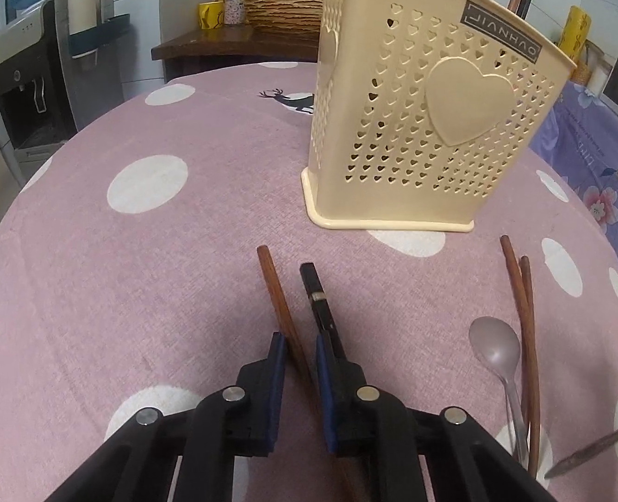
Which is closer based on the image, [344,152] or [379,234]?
[344,152]

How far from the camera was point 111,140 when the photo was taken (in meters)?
0.221

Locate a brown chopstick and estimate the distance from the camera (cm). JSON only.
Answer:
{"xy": [275, 290], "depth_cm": 14.1}

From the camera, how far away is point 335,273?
0.507 ft

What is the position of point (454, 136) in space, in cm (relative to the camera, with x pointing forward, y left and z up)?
(12.5, -7.6, 6.1)

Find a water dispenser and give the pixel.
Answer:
(37, 82)

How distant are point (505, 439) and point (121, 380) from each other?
0.202 m

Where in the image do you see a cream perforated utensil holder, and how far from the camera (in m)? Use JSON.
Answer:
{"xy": [430, 128], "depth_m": 0.122}

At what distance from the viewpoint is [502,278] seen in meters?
0.170

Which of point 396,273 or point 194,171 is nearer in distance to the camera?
point 396,273

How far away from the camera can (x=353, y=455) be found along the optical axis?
0.208 ft

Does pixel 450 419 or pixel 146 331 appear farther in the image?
pixel 146 331

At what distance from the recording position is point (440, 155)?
137 mm

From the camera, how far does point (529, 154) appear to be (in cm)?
35.7

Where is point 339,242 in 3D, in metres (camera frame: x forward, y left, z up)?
(0.169, -0.018, 0.005)

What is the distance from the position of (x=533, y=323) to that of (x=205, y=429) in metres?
0.200

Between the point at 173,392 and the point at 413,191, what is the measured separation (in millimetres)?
166

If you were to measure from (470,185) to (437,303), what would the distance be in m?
0.079

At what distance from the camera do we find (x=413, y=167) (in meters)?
0.144

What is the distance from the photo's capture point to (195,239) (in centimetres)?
15.7

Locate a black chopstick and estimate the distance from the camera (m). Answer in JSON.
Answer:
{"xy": [317, 292], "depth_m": 0.141}
